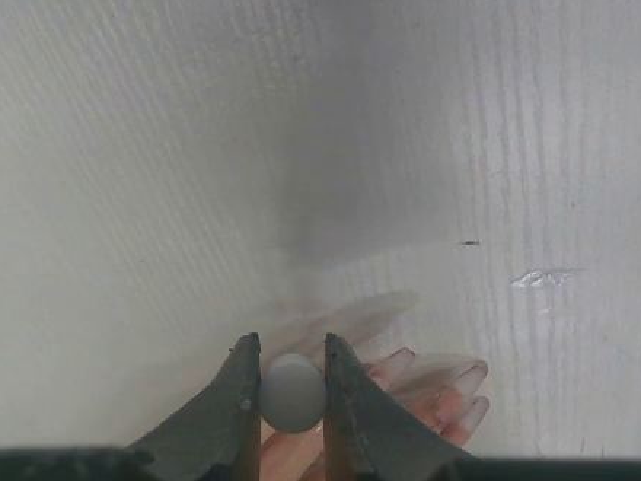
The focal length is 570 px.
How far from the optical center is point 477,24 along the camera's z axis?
0.129m

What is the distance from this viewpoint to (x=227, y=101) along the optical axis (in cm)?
14.6

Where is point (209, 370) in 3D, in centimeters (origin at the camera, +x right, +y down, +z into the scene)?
(-4.0, 4.7, 20.1)

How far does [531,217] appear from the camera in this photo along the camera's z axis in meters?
0.153

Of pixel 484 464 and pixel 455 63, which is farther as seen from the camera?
pixel 455 63

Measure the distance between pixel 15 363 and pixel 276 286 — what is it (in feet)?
0.382

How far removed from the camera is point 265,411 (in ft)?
0.401

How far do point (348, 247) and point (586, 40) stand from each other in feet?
0.251

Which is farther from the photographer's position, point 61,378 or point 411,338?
point 61,378

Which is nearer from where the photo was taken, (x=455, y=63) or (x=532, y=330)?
(x=455, y=63)

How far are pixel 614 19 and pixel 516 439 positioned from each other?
0.456ft

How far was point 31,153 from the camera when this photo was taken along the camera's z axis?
16.1 cm

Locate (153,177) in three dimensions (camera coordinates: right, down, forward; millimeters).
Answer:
(-47, -18, 160)

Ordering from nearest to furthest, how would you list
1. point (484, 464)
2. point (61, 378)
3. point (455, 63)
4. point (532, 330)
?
point (484, 464), point (455, 63), point (532, 330), point (61, 378)

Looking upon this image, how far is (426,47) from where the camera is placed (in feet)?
0.437

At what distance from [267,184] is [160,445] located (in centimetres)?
9.2

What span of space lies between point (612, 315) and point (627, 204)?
3.7cm

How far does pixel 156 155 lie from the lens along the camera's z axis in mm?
157

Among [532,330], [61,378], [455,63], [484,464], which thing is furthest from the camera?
[61,378]

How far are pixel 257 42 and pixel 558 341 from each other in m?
0.122

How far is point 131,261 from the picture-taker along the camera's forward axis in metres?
0.178

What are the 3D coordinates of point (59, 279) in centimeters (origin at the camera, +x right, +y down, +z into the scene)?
(-8.8, 1.3, 18.6)

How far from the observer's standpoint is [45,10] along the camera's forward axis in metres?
0.139
